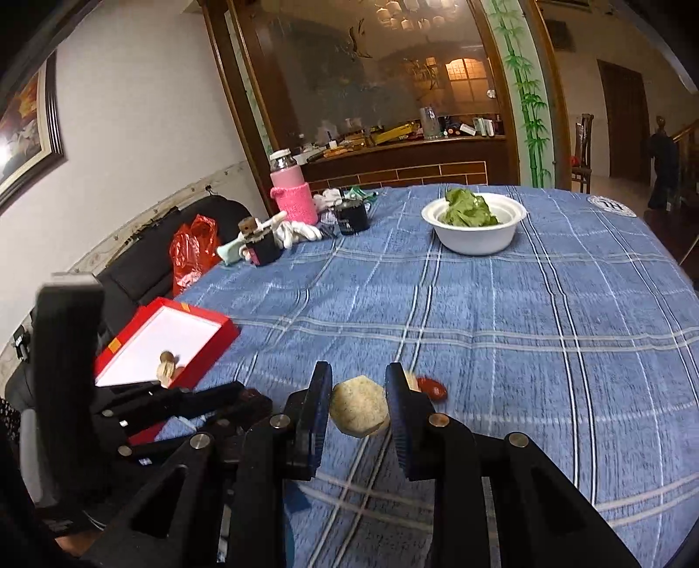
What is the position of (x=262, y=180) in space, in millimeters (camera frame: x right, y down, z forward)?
(-631, -805, 1594)

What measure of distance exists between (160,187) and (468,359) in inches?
68.78

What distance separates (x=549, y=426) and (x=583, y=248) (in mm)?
285

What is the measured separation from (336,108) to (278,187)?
3.655 feet

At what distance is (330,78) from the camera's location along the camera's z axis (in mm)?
1139

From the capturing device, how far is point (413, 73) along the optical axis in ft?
3.112

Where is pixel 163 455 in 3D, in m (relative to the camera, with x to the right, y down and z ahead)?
(-0.090, 0.072, 0.086)

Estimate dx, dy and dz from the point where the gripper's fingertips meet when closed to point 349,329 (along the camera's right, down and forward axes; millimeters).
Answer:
(-9, -7, 150)

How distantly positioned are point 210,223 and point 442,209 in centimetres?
81.8

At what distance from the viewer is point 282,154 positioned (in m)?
0.496

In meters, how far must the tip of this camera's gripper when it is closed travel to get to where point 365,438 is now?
0.083

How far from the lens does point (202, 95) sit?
122.8 cm

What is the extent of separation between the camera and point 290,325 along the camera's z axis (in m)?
0.311

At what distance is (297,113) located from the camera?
135.7 centimetres

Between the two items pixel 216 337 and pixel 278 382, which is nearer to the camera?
pixel 278 382

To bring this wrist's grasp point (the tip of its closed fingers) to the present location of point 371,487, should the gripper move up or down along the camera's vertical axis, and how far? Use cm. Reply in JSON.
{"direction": "down", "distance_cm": 8.8}

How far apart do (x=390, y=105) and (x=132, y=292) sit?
5.115 ft

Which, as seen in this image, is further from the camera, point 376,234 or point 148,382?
point 376,234

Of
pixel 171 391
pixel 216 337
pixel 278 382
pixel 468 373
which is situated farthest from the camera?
pixel 216 337

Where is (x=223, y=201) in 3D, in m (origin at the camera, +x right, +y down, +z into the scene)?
(-0.786, -0.583, 1.367)

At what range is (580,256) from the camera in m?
0.270

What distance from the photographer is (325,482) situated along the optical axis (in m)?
0.157

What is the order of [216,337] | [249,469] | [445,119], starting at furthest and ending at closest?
[445,119] → [216,337] → [249,469]

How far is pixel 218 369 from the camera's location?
10.83 inches

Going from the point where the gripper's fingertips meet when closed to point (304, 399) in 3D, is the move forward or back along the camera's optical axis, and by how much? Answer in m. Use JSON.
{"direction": "back", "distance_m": 0.036}

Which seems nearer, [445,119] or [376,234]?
[376,234]

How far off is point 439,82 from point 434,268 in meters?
1.191
